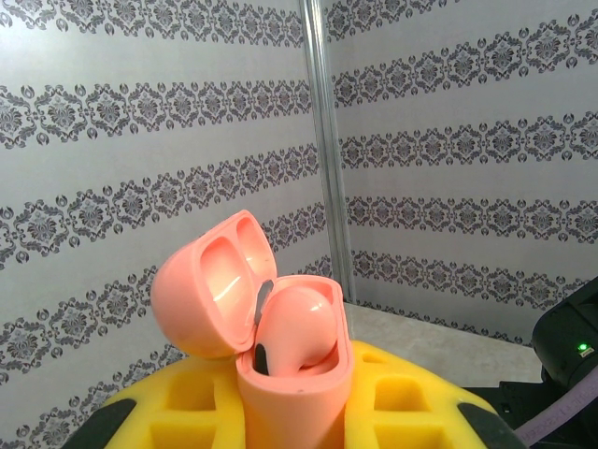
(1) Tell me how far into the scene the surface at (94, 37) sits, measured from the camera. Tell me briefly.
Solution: From the viewpoint of this photo, the surface at (94, 37) is 19.2 in away.
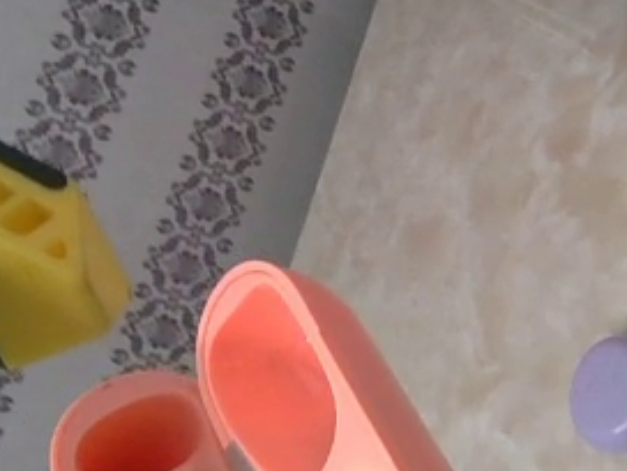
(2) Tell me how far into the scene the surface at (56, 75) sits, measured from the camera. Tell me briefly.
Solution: From the viewpoint of this photo, the surface at (56, 75) is 31.6 in away.
